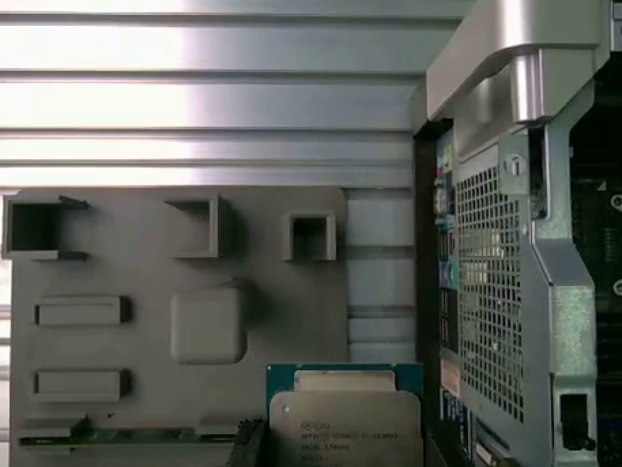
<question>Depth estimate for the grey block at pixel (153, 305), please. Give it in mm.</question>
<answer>352 mm</answer>
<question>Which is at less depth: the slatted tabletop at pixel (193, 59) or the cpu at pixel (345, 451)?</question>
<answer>the cpu</answer>
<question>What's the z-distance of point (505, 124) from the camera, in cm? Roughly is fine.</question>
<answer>23 cm</answer>
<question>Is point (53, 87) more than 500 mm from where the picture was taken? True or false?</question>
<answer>false</answer>
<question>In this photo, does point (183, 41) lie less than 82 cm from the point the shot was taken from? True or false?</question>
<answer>true</answer>
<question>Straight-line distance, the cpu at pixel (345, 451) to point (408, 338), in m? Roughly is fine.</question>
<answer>0.22 m</answer>
